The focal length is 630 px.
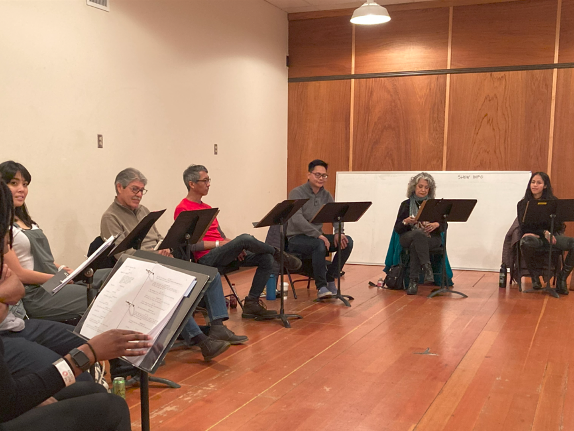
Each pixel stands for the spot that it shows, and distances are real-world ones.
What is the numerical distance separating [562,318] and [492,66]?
360 cm

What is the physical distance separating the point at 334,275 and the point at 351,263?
2.05 meters

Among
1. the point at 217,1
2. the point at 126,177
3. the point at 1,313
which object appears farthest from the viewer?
the point at 217,1

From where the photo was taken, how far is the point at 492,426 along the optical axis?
9.36ft

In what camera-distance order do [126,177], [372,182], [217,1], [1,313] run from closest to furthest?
[1,313] < [126,177] < [217,1] < [372,182]

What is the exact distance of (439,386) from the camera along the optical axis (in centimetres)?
338

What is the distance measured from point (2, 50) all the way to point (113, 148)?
4.17 feet

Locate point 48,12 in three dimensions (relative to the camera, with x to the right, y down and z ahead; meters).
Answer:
(-1.75, -1.48, 4.56)

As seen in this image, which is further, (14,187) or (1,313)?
(14,187)

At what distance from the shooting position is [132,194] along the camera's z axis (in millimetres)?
4330

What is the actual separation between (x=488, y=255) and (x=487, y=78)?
210 centimetres

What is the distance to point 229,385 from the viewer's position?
3363 millimetres

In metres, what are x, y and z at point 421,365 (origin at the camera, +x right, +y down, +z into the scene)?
(0.80, 0.89, 3.73)

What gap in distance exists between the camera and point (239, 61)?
281 inches

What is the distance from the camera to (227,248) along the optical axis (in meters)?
4.60

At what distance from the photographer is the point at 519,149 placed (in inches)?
296

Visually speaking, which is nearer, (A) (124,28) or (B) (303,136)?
(A) (124,28)

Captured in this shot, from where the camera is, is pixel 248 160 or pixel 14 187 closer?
pixel 14 187

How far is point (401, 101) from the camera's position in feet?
25.9

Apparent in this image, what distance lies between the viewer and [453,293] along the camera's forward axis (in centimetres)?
604

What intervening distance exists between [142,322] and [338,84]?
674 cm

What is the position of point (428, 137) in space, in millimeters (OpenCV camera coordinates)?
(1757, -962, 7843)

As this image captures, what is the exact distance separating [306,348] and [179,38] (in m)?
3.45
